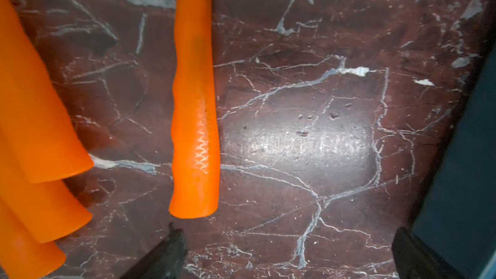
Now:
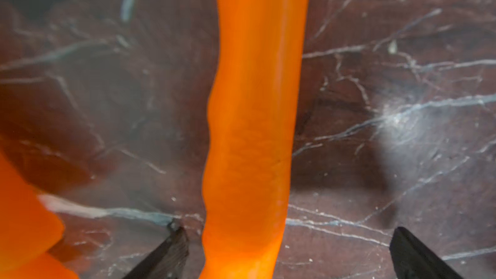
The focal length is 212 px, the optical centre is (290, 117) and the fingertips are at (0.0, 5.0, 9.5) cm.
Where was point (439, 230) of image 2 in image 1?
[325, 171]
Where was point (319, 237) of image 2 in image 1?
[248, 179]
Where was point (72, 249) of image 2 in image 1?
[88, 196]
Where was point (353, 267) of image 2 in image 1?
[278, 207]
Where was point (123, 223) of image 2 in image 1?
[124, 172]
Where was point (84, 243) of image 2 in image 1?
[97, 190]
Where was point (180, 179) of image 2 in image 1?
[160, 138]
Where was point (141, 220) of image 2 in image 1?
[135, 169]
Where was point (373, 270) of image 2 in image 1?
[292, 209]
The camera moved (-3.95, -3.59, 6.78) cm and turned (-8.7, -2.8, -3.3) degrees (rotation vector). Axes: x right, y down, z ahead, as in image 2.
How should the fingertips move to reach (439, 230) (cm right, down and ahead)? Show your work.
Match in image 1: (325, 171)
Lens distortion: small
Corrected for the turn = (325, 171) rotated by (8.7, 2.8, 3.3) degrees = (332, 140)
Disparity in x = 332 − 439 = -107 px
Pixels from centre = 332 − 290 = 42 px
Depth = (focal length × move right − pixels from centre × move ahead) / disparity = (212 × (-3.95) − 42 × 6.78) / (-107) = (-837.4 − 284.76) / (-107) = -1122.16 / (-107) = 10.5 cm
Right of the camera ≈ 7.4 cm
Down from the camera ≈ 5.2 cm
From the fingertips = (right, down, depth) − fingertips = (7.4, 5.2, 10.5) − (0.0, 5.0, 9.5) = (7.4, 0.2, 1.0) cm
Would closing now pinch that exact spot? no
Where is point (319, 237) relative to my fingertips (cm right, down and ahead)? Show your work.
Match in image 1: (248, 179)
Lens distortion: small
Corrected for the turn = (248, 179) rotated by (8.7, 2.8, 3.3) degrees = (257, 143)
Disparity in y = 143 − 237 = -94 px
Pixels from centre = 143 − 117 = 26 px
Depth = (focal length × move down − pixels from centre × move ahead) / disparity = (212 × (-3.59) − 26 × 6.78) / (-94) = (-761.08 − 176.28) / (-94) = -937.36 / (-94) = 10.0 cm
Right of the camera ≈ 1.4 cm
Down from the camera ≈ 5.3 cm
From the fingertips = (right, down, depth) − fingertips = (1.4, 5.3, 10.0) − (0.0, 5.0, 9.5) = (1.4, 0.3, 0.5) cm
Would closing now pinch that exact spot? yes
